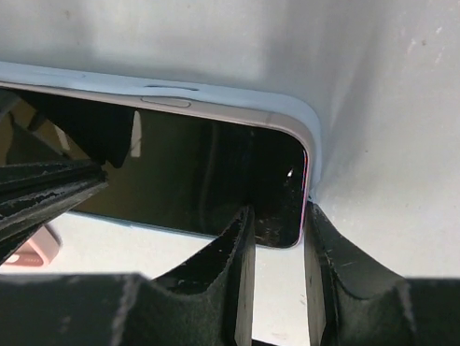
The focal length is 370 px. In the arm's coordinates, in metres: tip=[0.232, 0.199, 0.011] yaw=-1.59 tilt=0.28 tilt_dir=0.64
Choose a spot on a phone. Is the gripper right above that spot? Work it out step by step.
Phone: at (187, 160)
Going straight down, the gripper lands at: (280, 211)
Offset right in the image ≈ -0.034 m
Offset up in the image ≈ 0.024 m
Image right, in the arm's axes = (cos(yaw), sin(yaw)) = (cos(-1.59), sin(-1.59)) = (-0.019, -1.000)
Image up, in the arm's axes = (-sin(yaw), cos(yaw)) = (1.000, -0.019)
Move = offset right × image right + offset up × image up = -0.034 × (-0.019, -1.000) + 0.024 × (1.000, -0.019) = (0.025, 0.034) m
Target = tip + move = (0.232, 0.199) + (0.025, 0.034) = (0.257, 0.233) m
Distance to move = √(0.025² + 0.034²) = 0.042 m
Lined up (within 0.02 m)? 0.042 ≥ 0.02, so no
